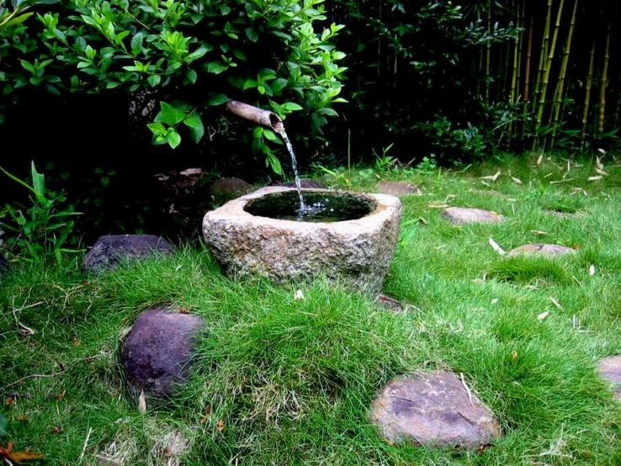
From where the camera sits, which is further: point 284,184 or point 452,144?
point 452,144

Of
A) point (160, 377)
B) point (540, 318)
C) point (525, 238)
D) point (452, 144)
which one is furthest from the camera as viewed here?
point (452, 144)

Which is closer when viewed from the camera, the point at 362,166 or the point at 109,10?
the point at 109,10

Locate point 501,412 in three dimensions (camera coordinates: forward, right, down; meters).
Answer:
(1.99, 0.66, 0.62)

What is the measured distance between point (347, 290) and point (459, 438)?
0.71m

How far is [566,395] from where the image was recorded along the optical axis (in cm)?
202

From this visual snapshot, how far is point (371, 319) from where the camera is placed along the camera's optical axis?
7.24 feet

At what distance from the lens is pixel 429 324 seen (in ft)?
7.49

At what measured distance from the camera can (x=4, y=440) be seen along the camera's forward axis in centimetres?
194

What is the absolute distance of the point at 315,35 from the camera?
3242 millimetres

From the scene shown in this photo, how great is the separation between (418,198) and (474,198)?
1.41 ft

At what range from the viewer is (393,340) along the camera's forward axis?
84.4 inches

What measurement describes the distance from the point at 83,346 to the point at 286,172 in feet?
9.09

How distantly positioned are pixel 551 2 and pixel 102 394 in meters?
4.96

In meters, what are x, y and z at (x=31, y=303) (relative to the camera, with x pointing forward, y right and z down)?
(2.55, -1.24, 0.31)

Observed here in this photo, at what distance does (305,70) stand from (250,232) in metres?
1.40

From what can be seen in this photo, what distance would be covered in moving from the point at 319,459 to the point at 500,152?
4296mm

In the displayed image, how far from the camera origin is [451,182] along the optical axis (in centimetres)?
486

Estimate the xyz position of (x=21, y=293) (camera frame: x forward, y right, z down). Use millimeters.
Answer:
(2568, -1294, 273)

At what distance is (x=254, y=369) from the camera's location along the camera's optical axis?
80.7 inches

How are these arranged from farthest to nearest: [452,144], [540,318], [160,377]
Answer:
[452,144] → [540,318] → [160,377]

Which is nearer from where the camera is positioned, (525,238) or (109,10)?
(109,10)

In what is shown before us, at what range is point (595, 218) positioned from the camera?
3816 mm
